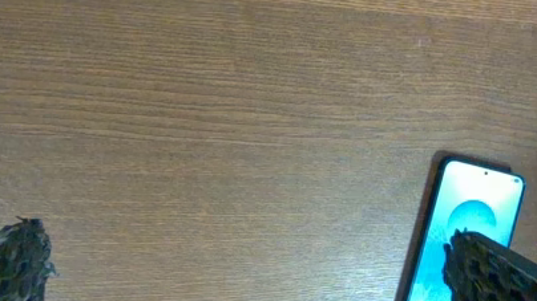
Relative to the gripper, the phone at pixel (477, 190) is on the right.
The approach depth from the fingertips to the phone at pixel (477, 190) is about 20.6 centimetres.
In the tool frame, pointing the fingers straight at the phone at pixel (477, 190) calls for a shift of 17.8 centimetres to the right and 14.5 centimetres down.
